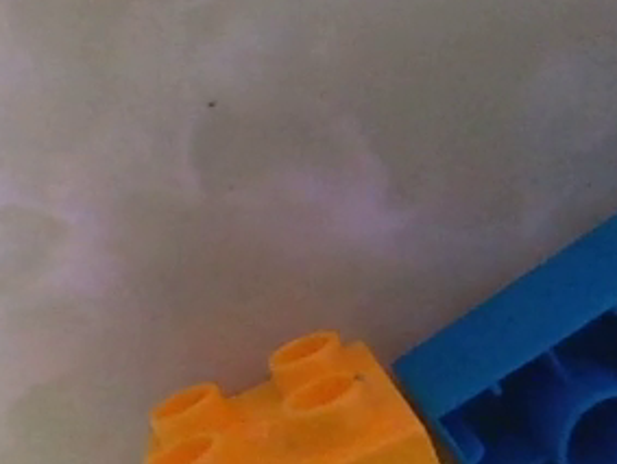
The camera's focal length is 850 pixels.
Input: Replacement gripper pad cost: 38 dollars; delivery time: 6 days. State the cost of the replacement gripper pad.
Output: The replacement gripper pad costs 38 dollars.
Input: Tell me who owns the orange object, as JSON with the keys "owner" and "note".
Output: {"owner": null, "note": "The photo can't show who owns it."}
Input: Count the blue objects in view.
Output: Just one
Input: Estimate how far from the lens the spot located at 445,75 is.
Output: Looks like 109 mm.
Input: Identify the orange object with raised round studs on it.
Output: It is a toy building brick.
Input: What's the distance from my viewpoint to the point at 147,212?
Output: Roughly 106 mm.
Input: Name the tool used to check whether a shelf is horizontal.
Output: A spirit level
